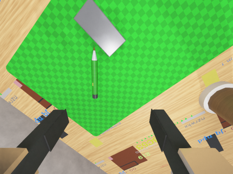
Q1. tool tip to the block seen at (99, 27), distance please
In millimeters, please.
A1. About 146 millimeters from the block seen at (99, 27).

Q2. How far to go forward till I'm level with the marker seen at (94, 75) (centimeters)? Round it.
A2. 14 centimeters from the fingertips.

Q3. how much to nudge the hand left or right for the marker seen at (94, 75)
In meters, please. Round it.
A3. My estimate is 0.04 meters left.

